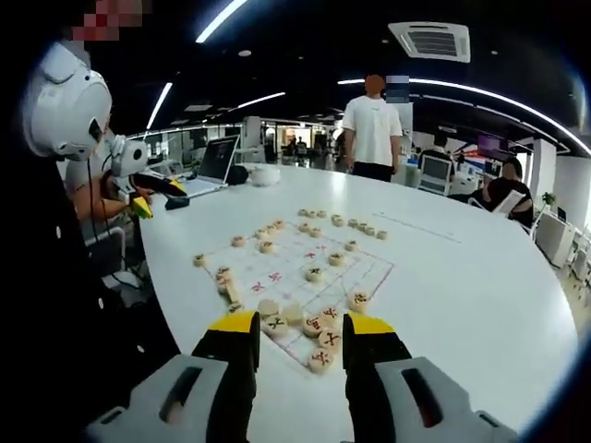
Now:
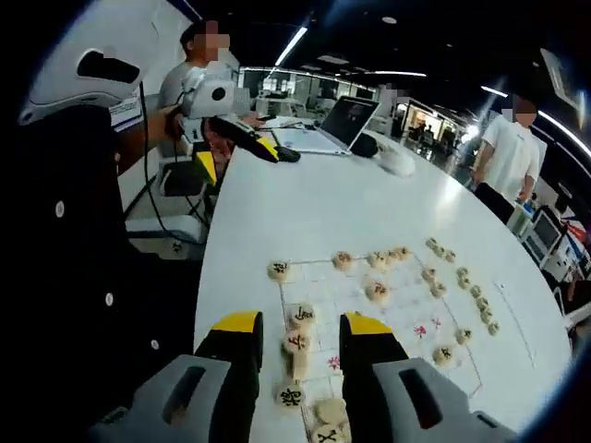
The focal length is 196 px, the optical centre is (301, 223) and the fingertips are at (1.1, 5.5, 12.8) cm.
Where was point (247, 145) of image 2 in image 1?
[163, 189]
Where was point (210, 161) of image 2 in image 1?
[144, 203]
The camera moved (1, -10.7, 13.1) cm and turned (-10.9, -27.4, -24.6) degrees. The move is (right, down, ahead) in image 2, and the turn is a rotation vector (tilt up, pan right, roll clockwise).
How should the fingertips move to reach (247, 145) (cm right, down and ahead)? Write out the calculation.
In image 1: (163, 189)
Lens distortion: too large to triangulate
Estimated depth ≈ 29.0 cm
Right of the camera ≈ -8.7 cm
Down from the camera ≈ -12.7 cm
Offset = (right, down, depth) - fingertips = (-8.7, -12.7, 29.0) - (1.1, 5.5, 12.8) = (-9.8, -18.2, 16.2) cm
Would the fingertips close on that exact spot? no
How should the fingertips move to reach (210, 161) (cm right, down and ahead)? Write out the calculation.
In image 1: (144, 203)
Lens distortion: too large to triangulate
Estimated depth ≈ 20.6 cm
Right of the camera ≈ -10.8 cm
Down from the camera ≈ -7.3 cm
Offset = (right, down, depth) - fingertips = (-10.8, -7.3, 20.6) - (1.1, 5.5, 12.8) = (-11.9, -12.8, 7.8) cm
Would the fingertips close on that exact spot? no
